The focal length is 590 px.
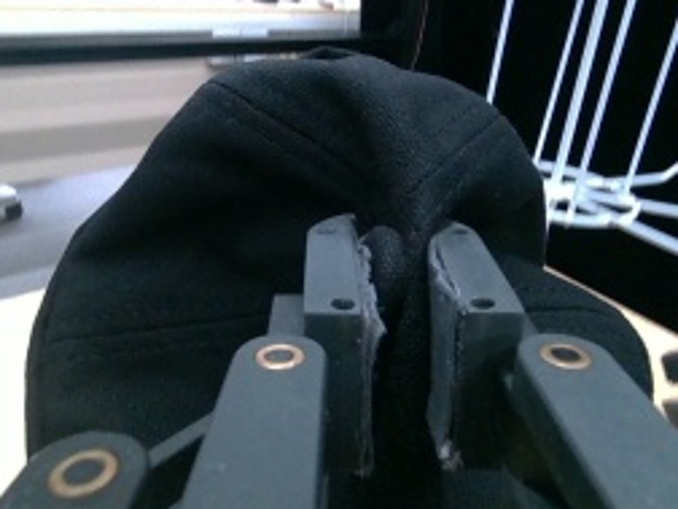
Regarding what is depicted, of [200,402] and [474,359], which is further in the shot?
[200,402]

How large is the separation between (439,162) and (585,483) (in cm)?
8.2

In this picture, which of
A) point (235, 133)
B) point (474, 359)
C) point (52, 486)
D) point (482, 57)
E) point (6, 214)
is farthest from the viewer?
point (6, 214)

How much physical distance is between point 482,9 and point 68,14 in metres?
1.007

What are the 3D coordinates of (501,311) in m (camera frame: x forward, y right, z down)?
(0.081, 0.022, 0.008)

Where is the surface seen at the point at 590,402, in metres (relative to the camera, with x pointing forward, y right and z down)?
(0.065, 0.027, 0.016)

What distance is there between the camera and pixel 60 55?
1.277 m

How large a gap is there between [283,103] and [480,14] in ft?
4.999

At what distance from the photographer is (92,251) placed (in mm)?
146

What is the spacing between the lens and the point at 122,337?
135mm

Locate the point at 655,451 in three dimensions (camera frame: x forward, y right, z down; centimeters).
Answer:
(5.8, 3.1, 1.9)

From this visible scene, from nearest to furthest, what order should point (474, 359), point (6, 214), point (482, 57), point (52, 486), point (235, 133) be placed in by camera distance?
point (52, 486) → point (474, 359) → point (235, 133) → point (482, 57) → point (6, 214)

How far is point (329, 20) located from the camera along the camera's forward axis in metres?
1.637

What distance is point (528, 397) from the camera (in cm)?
7.0

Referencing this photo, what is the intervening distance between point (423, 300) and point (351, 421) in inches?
1.09

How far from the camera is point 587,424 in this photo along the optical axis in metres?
0.062

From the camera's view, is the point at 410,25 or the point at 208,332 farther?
the point at 410,25

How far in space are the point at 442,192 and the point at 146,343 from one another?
0.076 meters

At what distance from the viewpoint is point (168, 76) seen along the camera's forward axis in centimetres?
144.7

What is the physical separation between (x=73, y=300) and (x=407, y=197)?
0.083m

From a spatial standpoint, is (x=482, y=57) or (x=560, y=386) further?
(x=482, y=57)

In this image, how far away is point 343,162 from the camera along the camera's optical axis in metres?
0.131

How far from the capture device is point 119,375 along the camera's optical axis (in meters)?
0.133
